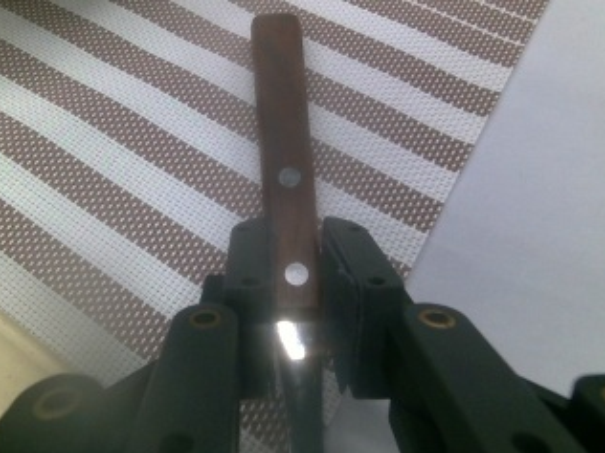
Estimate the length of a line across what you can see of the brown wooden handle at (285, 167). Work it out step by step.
Physical size ≈ 1.1 cm
Edge pixels: (263, 169), (311, 165)
Size in pixels = sqrt((311 - 263)^2 + (169 - 165)^2) = 48 px
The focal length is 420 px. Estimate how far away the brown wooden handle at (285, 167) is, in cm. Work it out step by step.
Depth = focal length * physical size / size in pixels = 420 * 1.1 / 48 = 9.6 cm
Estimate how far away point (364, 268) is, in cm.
7.3
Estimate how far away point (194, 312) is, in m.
0.069
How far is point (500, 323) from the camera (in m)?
0.104
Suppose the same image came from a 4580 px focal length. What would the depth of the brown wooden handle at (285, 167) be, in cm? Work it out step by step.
Depth = focal length * physical size / size in pixels = 4580 * 1.1 / 48 = 105.0 cm
